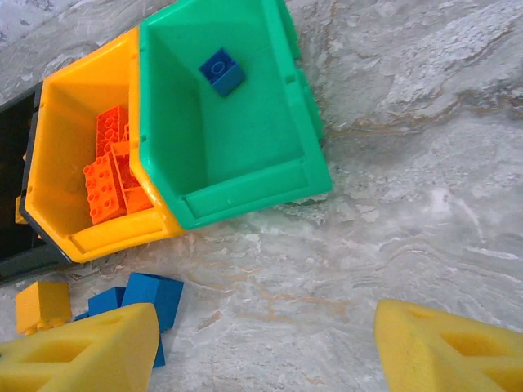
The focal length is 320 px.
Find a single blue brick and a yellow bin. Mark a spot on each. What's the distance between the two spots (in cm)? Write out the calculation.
Single blue brick: at (221, 69), depth ≈ 30.5 cm
Yellow bin: at (60, 114), depth ≈ 30.8 cm
Offset across the image ≈ 16.4 cm
Depth offset = 30.8 − 30.5 = 0.3 cm
Straight-line distance = √(offset across the image² + depth offset²) = √(16.4² + 0.3²) = 16.4 cm
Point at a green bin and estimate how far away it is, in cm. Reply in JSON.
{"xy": [246, 139], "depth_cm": 28.8}
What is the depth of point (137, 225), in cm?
25.9
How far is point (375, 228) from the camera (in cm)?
22.4
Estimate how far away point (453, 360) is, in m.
0.059
